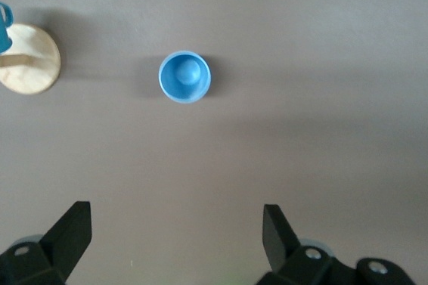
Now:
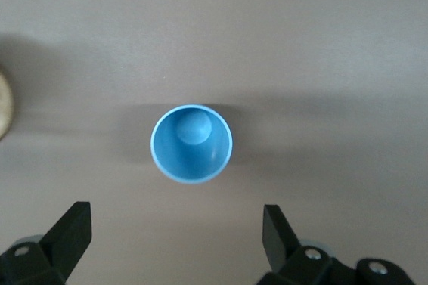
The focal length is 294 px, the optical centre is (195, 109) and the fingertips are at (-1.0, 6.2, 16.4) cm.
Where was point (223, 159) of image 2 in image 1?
[205, 87]
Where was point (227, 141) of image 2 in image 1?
[208, 76]
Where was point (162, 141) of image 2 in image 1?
[166, 78]
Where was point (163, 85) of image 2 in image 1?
[165, 42]
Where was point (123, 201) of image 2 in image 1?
[141, 125]
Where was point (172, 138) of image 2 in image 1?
[172, 78]
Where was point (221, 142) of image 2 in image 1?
[205, 77]
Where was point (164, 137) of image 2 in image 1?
[167, 77]
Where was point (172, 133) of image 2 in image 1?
[172, 75]
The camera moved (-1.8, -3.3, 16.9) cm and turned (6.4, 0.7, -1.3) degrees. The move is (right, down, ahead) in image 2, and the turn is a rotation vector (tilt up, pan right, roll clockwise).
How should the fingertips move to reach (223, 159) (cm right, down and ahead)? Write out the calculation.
Match in image 1: (205, 87)
Lens distortion: small
Without the rotation = (205, 87) rotated by (-6.4, -0.7, 1.3) degrees = (202, 120)
Disparity in y = 120 - 159 = -39 px
Pixels from centre = 120 - 109 = 11 px
Depth = (focal length * move down - pixels from centre * move ahead) / disparity = (294 * (-3.3) - 11 * 16.9) / (-39) = (-970.2 - 185.9) / (-39) = -1156.1 / (-39) = 29.6 cm
Right of the camera = (x - centre x) * depth / focal length = (223 - 195) * 29.6 / 294 = 2.8 cm
Down from the camera = (y - centre y) * depth / focal length = (159 - 109) * 29.6 / 294 = 5.0 cm
From the fingertips = (right, down, depth) - fingertips = (2.8, 5.0, 29.6) - (-1.0, 6.2, 16.4) = (3.8, -1.2, 13.2) cm
If I closed now, would that point be between the fingertips? no
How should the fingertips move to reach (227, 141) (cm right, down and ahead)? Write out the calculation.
Match in image 1: (208, 76)
Lens distortion: small
Without the rotation = (208, 76) rotated by (-6.4, -0.7, 1.3) degrees = (205, 109)
Disparity in y = 109 - 141 = -32 px
Pixels from centre = 109 - 109 = 0 px
Depth = (focal length * move down - pixels from centre * move ahead) / disparity = (294 * (-3.3) - 0 * 16.9) / (-32) = (-970.2 - 0) / (-32) = -970.2 / (-32) = 30.3 cm
Right of the camera = (x - centre x) * depth / focal length = (227 - 195) * 30.3 / 294 = 3.3 cm
Down from the camera = (y - centre y) * depth / focal length = (141 - 109) * 30.3 / 294 = 3.3 cm
From the fingertips = (right, down, depth) - fingertips = (3.3, 3.3, 30.3) - (-1.0, 6.2, 16.4) = (4.3, -2.9, 13.9) cm
If I closed now, would that point be between the fingertips? no
